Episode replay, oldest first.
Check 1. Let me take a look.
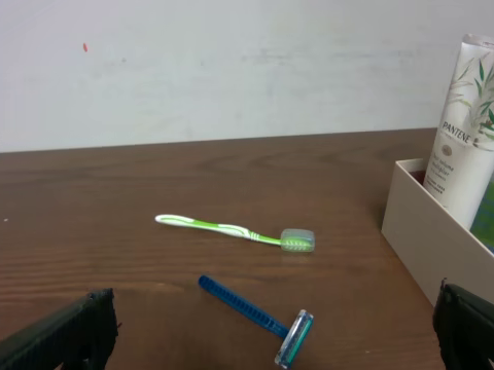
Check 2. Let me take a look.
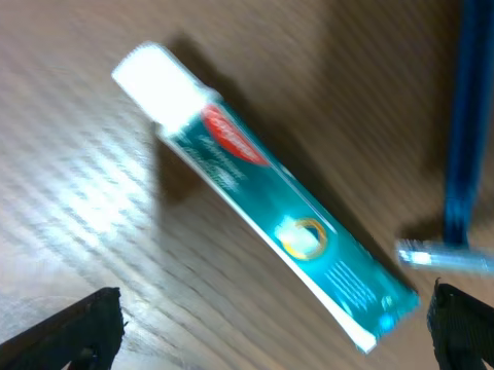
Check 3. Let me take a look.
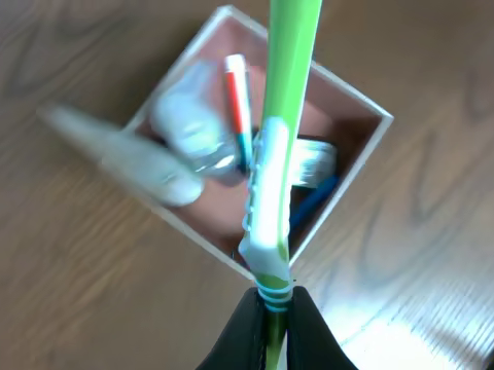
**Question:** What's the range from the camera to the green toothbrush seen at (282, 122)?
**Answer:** 2.5 inches

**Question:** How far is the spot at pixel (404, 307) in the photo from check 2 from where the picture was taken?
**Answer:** 5.4 inches

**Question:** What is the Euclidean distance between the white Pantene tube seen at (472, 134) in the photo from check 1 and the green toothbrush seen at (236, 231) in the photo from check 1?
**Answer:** 9.6 inches

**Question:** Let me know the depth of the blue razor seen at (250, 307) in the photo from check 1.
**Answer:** 11.3 inches

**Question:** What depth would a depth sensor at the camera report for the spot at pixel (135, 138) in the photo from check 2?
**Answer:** 4.7 inches

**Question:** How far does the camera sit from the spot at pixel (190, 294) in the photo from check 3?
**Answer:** 14.9 inches

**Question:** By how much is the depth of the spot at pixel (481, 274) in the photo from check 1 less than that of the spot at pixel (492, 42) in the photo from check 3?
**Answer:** 6.8 inches

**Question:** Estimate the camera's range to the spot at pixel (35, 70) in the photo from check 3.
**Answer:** 16.7 inches

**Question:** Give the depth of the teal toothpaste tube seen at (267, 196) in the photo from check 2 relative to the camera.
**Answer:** 4.5 inches

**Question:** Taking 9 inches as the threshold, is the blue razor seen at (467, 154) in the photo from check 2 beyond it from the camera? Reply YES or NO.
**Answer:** NO

